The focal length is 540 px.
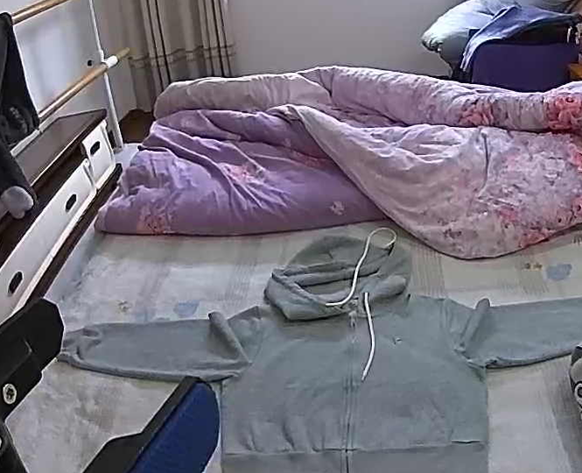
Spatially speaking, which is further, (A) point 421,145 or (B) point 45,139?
(B) point 45,139

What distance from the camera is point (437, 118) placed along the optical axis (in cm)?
157.1

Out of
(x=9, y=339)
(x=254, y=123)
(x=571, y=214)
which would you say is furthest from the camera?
(x=254, y=123)

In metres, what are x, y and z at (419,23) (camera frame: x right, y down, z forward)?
(0.827, -1.470, 3.408)

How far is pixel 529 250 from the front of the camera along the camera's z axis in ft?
3.904

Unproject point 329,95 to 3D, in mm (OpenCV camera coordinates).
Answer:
(126, -500, 1877)

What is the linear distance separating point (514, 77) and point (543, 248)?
1.567 m

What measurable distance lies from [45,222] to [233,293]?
57.13 inches

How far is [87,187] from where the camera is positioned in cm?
266.1

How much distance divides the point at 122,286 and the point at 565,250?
43.05 inches

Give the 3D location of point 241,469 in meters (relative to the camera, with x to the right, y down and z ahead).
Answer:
(-0.099, 0.383, 0.841)

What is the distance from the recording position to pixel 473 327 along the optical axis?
1008mm

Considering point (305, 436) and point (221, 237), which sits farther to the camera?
point (221, 237)

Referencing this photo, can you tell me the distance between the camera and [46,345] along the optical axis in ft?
0.494

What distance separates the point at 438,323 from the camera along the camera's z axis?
1040 mm

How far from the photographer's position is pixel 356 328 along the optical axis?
1.067m

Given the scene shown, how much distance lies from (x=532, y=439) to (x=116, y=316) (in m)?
0.920

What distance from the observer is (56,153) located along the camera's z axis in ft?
8.095

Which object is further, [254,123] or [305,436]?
[254,123]

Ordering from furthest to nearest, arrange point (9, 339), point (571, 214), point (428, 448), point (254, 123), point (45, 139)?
1. point (45, 139)
2. point (254, 123)
3. point (571, 214)
4. point (428, 448)
5. point (9, 339)

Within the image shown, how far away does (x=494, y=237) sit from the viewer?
1193 mm

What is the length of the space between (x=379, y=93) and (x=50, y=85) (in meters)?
2.097

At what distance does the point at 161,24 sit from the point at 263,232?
2728mm
